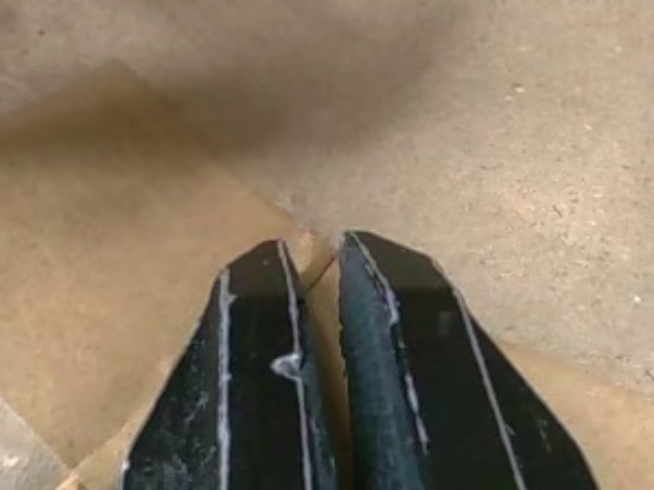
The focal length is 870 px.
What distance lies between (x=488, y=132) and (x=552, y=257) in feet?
0.077

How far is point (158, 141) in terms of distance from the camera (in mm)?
116

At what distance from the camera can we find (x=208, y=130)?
0.121 m

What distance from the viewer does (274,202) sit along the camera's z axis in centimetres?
11.7

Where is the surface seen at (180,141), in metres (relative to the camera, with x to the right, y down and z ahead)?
(-0.020, -0.014, 0.117)

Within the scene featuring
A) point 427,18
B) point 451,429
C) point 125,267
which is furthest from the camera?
point 427,18

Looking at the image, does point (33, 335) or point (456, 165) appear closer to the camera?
point (33, 335)

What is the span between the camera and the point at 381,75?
0.445 feet

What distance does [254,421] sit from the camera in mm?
69

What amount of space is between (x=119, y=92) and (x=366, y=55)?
0.138 ft

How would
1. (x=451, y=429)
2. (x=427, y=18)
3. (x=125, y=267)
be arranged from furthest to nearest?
(x=427, y=18) > (x=125, y=267) > (x=451, y=429)

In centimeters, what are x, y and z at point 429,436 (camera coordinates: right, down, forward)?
(0.8, 1.4, 6.8)

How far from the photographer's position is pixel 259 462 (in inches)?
2.58

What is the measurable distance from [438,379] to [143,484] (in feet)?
0.082

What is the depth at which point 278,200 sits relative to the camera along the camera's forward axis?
0.117 metres

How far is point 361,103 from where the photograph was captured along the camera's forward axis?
0.431ft

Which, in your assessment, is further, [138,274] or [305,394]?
[138,274]

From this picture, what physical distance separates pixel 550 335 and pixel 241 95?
2.14 inches

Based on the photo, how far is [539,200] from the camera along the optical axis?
121mm

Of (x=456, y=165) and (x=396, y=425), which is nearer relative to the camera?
(x=396, y=425)

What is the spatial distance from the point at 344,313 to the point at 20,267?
1.44 inches

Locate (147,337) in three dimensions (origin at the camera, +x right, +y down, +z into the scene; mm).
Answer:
(-20, 10, 95)

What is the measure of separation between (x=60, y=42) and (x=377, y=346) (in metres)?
0.067
